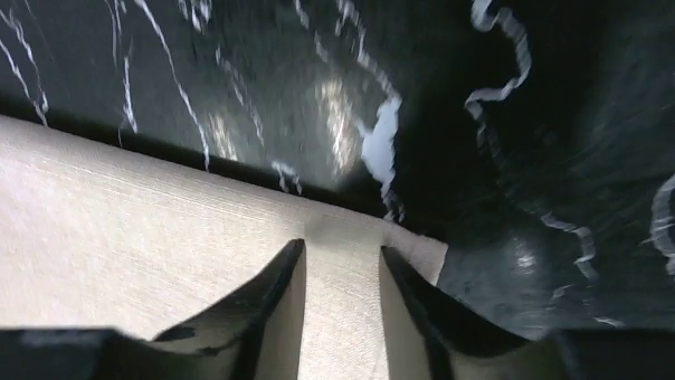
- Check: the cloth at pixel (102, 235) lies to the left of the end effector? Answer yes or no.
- Yes
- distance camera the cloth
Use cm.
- Around 19.9 cm
